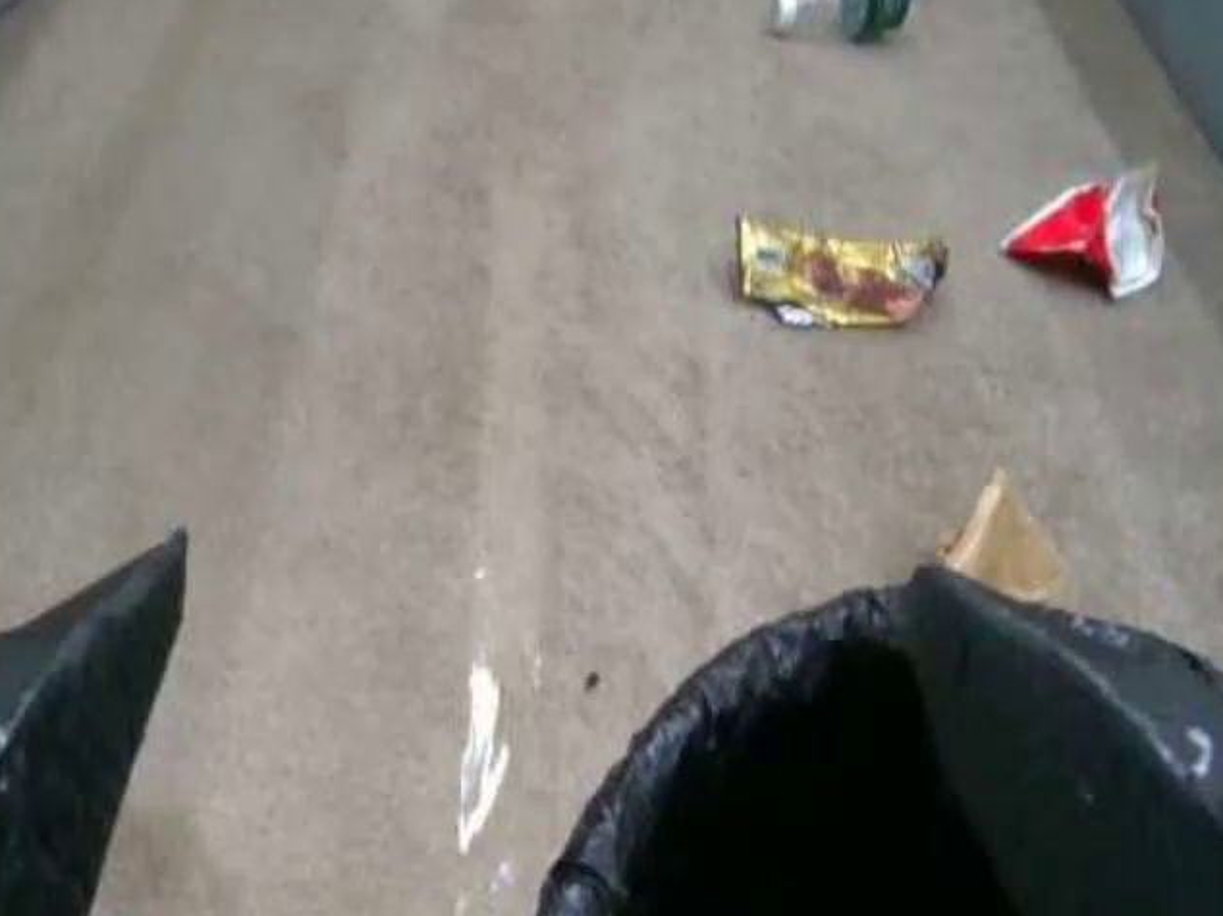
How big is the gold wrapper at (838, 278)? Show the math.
True size: about 16.5 cm
Opposite edges: (741, 268), (933, 289)
Size in pixels = sqrt((933 - 741)^2 + (289 - 268)^2) = 193 px
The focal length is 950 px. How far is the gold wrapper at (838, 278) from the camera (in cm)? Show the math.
Depth = focal length * true size / size in pixels = 950 * 16.5 / 193 = 81.2 cm
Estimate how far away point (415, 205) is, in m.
0.81
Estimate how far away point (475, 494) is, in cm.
64.0
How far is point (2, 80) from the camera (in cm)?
83.6
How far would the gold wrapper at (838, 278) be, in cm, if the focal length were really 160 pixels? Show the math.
Depth = focal length * true size / size in pixels = 160 * 16.5 / 193 = 13.7 cm
